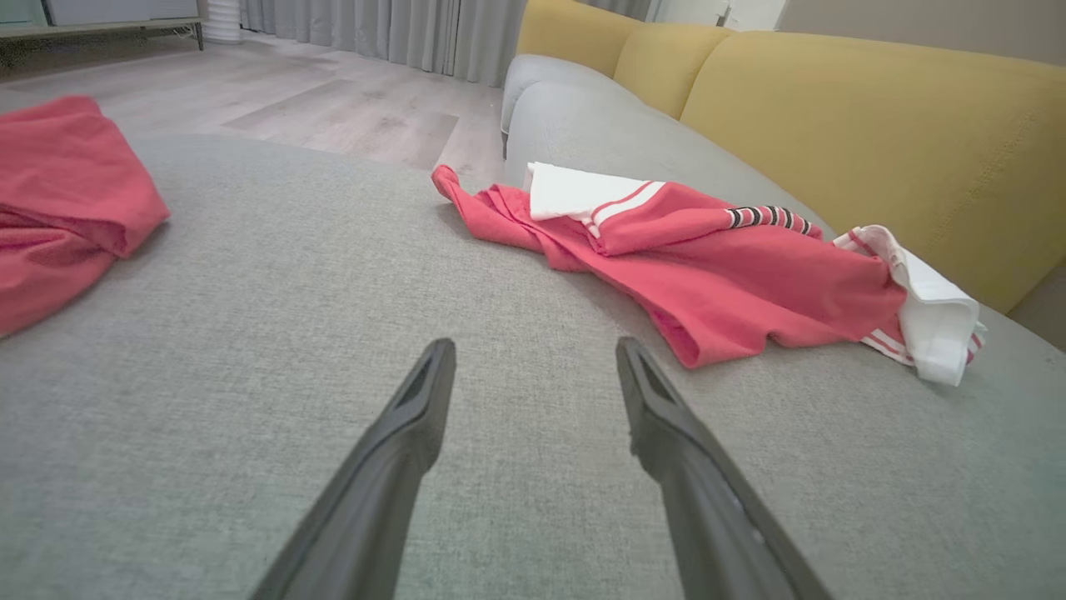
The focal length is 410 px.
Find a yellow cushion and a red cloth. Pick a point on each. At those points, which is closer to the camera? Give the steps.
Yellow cushion: at (668, 48), depth: about 174.9 cm
Red cloth: at (730, 286), depth: about 26.2 cm
Compare the depths: 26.2 < 174.9
Answer: red cloth
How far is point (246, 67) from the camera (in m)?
2.017
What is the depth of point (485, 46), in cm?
312.3
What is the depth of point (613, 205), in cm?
28.0
